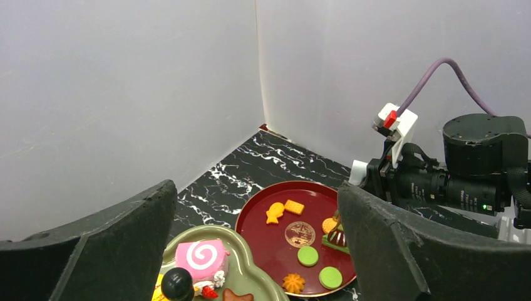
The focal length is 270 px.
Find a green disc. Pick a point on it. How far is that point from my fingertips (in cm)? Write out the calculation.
Where the fingertips would meet: at (256, 185), depth ≈ 14.9 cm
Green disc: at (307, 254), depth ≈ 58.8 cm
Ahead = object depth - fingertip depth = 58.8 - 14.9 = 43.9 cm
Right of the fingertips ≈ 10.4 cm
Down from the fingertips ≈ 20.2 cm
Total distance = sqrt(ahead^2 + right^2 + down^2) = sqrt(43.9^2 + 10.4^2 + 20.2^2) = 49.4 cm
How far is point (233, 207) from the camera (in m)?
0.711
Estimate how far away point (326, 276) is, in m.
0.550
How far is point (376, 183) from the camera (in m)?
0.376
